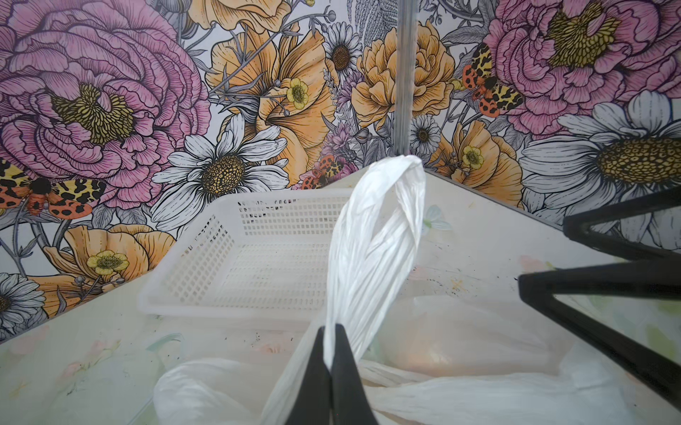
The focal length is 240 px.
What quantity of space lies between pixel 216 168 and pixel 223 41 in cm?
24.0

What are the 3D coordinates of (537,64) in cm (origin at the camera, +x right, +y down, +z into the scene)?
(40.5, -25.8, 46.9)

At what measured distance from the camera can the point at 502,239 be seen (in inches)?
18.76

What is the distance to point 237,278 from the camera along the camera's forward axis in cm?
47.6

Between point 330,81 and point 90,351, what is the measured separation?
0.70m

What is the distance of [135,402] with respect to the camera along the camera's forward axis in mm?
335

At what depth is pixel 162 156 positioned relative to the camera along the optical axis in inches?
19.06

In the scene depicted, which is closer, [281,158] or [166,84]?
[166,84]

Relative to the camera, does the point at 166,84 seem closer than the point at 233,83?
Yes

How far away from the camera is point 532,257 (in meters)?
0.43

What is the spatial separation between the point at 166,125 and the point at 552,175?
0.81 meters

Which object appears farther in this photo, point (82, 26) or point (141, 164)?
point (141, 164)

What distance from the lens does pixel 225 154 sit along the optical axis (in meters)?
0.55

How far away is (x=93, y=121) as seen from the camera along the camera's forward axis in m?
0.41

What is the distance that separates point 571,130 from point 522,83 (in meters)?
0.13

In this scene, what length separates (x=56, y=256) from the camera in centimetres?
45.6

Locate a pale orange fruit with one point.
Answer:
(442, 353)

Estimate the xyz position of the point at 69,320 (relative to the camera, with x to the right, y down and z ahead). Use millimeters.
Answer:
(-499, 208, 454)
